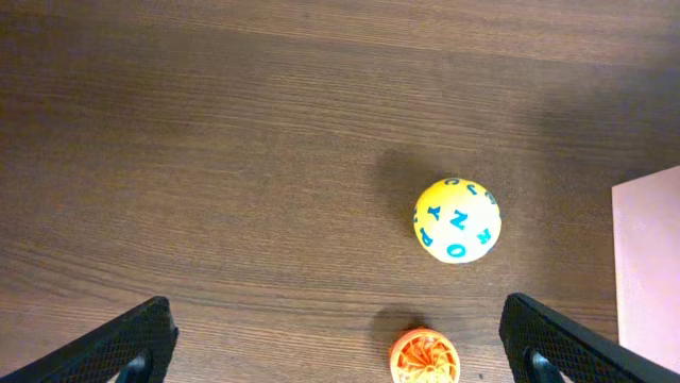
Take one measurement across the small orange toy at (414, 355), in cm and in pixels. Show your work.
Real size: about 5.0 cm
Opposite edges: (390, 355), (457, 355)
Size in the image = 457 - 390 = 67 px
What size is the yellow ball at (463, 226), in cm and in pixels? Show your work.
Real size: about 6.2 cm
Opposite edges: (426, 189), (487, 250)
Size in the image = sqrt((487 - 426)^2 + (250 - 189)^2) = 86 px
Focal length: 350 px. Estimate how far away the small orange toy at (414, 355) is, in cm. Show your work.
Depth = focal length * real size / size in the image = 350 * 5.0 / 67 = 26.1 cm
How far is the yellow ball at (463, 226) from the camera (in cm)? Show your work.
Depth = focal length * real size / size in the image = 350 * 6.2 / 86 = 25.2 cm
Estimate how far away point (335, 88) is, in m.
0.339
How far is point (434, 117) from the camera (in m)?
0.332
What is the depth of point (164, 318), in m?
0.090
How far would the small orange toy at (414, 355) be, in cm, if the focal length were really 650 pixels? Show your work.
Depth = focal length * real size / size in the image = 650 * 5.0 / 67 = 48.5 cm
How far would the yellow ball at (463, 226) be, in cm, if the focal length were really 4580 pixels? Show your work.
Depth = focal length * real size / size in the image = 4580 * 6.2 / 86 = 330.2 cm
